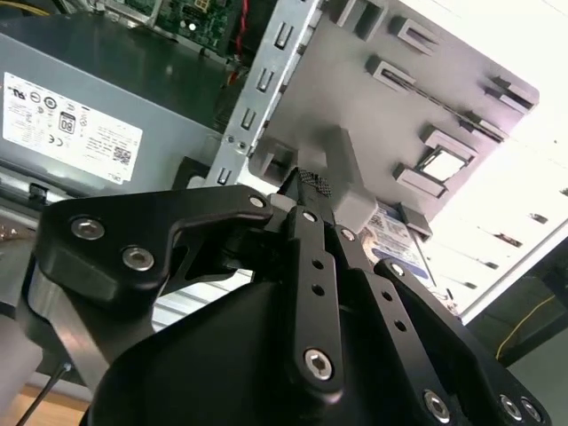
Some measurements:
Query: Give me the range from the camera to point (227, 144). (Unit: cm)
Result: 19.4 cm
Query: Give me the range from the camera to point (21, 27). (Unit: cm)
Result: 19.6 cm
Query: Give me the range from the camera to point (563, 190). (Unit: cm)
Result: 39.0 cm
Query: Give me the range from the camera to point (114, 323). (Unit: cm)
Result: 6.9 cm
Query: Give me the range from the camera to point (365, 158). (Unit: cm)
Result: 37.0 cm
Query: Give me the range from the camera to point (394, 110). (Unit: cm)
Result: 34.2 cm
